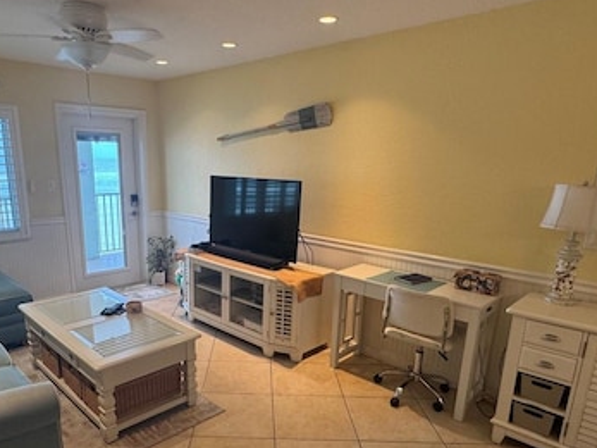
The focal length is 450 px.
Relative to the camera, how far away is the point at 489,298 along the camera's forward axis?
108 inches

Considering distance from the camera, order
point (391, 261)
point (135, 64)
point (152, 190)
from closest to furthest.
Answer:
point (391, 261)
point (135, 64)
point (152, 190)

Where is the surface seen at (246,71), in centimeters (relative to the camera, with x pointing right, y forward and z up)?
(-51, 421, 135)

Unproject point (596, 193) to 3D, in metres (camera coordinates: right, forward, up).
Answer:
(1.40, 2.38, 0.12)

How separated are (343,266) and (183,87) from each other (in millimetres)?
2676

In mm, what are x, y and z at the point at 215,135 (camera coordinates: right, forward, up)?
(-865, 4544, 859)

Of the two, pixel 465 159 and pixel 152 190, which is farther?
pixel 152 190

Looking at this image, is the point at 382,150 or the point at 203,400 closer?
the point at 203,400

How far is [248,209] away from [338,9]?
63.5 inches

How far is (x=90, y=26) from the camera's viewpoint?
100 inches

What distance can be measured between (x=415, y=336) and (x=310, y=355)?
100cm

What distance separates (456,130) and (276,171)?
5.09ft

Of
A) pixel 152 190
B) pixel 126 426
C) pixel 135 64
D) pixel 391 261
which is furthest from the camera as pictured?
pixel 152 190

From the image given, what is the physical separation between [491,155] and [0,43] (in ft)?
12.0

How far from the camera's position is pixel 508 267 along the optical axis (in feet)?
9.42

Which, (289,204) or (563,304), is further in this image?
(289,204)

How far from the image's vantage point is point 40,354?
286 centimetres

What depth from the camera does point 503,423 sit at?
2.49m

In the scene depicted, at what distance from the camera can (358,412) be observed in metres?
2.72

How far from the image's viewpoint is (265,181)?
362 cm

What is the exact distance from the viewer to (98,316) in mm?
2838

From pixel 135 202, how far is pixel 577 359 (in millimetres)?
4449

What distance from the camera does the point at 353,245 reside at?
3.56 meters
